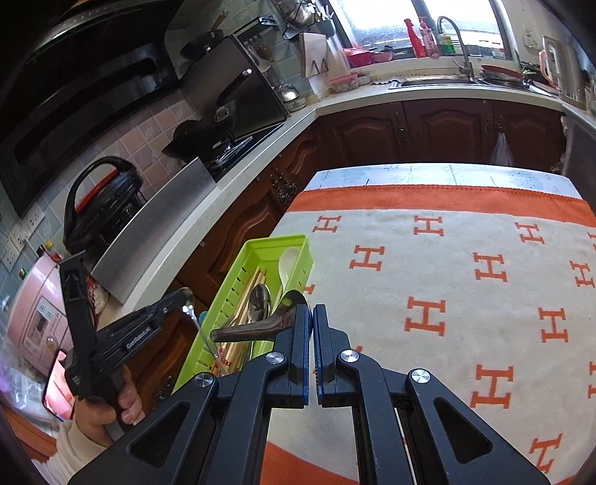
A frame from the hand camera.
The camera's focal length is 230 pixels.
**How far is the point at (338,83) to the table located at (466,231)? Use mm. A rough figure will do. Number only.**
1078

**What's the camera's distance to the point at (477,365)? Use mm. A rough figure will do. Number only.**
162

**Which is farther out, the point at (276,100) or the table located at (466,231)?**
point at (276,100)

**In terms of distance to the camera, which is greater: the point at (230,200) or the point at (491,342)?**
point at (230,200)

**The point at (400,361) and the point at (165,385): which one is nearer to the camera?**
point at (400,361)

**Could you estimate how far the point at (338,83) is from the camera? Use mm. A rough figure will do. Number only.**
924

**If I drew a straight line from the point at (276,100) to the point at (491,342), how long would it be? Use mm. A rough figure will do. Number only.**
951

